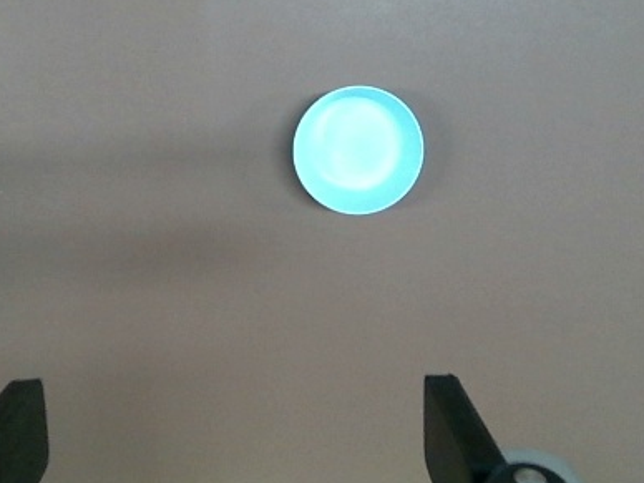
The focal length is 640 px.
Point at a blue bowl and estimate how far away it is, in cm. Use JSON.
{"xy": [357, 143], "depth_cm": 62.6}
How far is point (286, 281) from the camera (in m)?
0.66
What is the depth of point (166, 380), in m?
0.69
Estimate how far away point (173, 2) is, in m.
0.62
